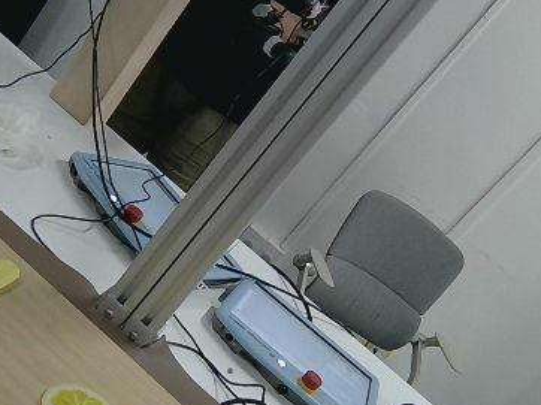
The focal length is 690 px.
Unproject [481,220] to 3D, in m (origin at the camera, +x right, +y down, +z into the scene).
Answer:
(0.750, 0.065, 2.506)

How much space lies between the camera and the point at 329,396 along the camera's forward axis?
1037 mm

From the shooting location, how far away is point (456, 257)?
222.9 centimetres

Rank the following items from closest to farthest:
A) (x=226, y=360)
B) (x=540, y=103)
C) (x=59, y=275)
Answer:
(x=59, y=275)
(x=226, y=360)
(x=540, y=103)

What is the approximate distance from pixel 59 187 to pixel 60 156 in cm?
11.2

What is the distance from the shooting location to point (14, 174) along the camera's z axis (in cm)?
100.0

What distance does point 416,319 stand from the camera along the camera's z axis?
7.378ft

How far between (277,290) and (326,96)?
0.705 m

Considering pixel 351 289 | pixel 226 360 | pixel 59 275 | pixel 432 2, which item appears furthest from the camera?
pixel 351 289

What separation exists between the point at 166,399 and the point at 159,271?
119 millimetres

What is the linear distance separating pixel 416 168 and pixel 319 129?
6.486 ft

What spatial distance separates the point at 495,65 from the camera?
2.386 meters

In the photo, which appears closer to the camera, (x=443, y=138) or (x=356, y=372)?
(x=356, y=372)

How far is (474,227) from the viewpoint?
2516mm

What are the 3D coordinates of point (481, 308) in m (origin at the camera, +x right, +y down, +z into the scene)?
(0.777, 0.392, 2.580)

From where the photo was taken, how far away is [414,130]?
2486mm

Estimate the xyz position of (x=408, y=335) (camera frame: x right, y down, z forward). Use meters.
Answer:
(0.441, 0.426, 2.219)

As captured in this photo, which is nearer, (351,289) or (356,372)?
(356,372)

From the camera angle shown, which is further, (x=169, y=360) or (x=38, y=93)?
(x=38, y=93)

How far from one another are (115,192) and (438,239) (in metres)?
1.354

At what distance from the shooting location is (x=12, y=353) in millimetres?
527

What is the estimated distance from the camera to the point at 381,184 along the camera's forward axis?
2554mm

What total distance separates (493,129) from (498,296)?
2.005 ft
